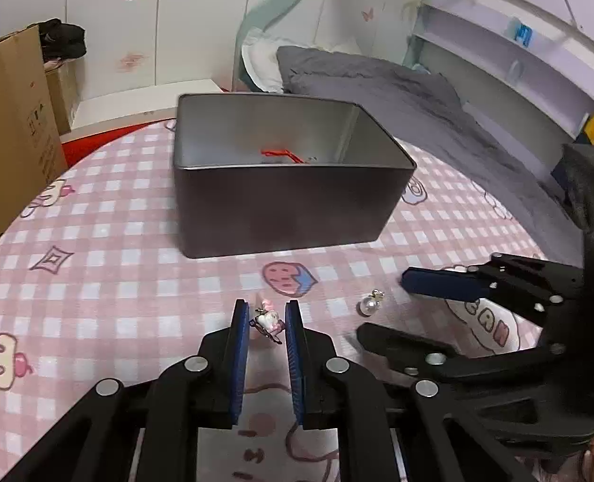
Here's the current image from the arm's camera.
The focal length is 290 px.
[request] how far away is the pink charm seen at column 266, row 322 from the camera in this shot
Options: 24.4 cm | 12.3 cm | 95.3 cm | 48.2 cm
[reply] 12.3 cm
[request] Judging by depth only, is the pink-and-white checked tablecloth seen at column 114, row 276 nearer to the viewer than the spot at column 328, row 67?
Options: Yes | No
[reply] Yes
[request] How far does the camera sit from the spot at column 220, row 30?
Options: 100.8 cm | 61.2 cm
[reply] 100.8 cm
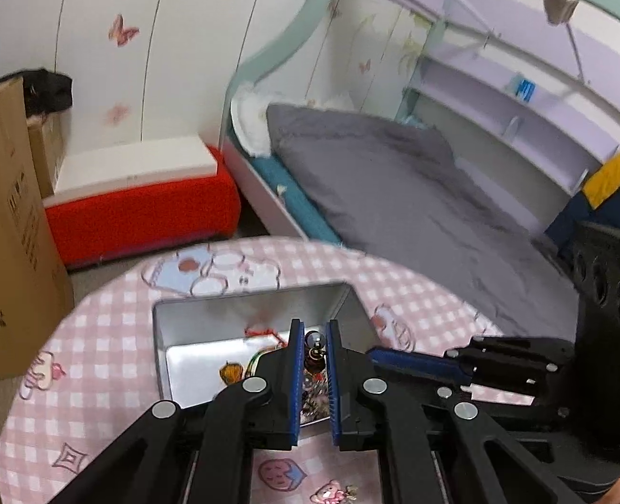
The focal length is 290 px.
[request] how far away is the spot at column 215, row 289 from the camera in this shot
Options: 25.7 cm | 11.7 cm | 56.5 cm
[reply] 25.7 cm
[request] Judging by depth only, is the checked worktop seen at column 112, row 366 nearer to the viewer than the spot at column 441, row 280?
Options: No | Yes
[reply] Yes
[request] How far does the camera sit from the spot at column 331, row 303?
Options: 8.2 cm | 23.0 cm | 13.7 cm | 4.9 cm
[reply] 23.0 cm
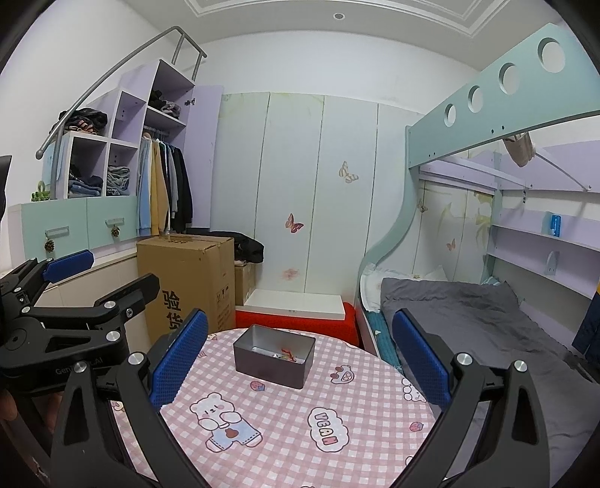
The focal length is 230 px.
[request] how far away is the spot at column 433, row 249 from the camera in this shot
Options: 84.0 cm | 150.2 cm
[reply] 150.2 cm
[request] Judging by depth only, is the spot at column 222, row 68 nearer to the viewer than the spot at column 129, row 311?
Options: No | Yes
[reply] No
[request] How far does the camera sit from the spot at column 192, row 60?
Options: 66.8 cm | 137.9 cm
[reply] 137.9 cm
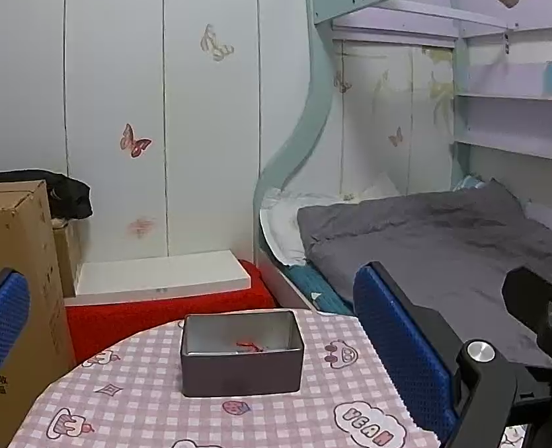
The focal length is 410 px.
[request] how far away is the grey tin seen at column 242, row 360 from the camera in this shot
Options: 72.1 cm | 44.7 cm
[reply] 44.7 cm
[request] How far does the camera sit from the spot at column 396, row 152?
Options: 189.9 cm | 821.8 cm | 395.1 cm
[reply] 189.9 cm
